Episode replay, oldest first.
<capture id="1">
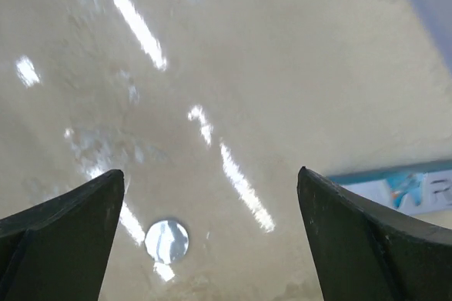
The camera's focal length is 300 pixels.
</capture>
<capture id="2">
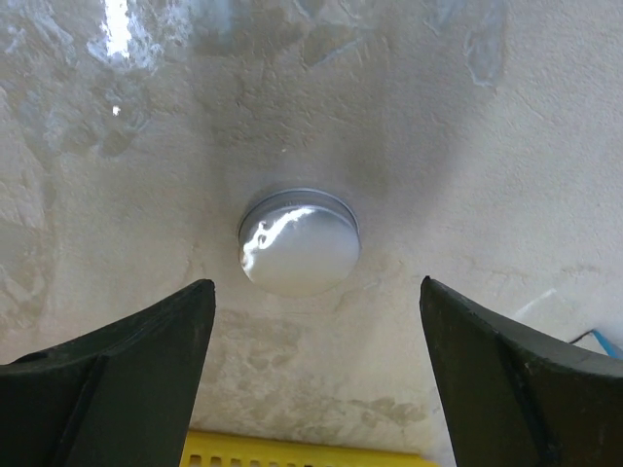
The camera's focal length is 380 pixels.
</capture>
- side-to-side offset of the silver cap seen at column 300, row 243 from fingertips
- It comes to 7 millimeters to the left.
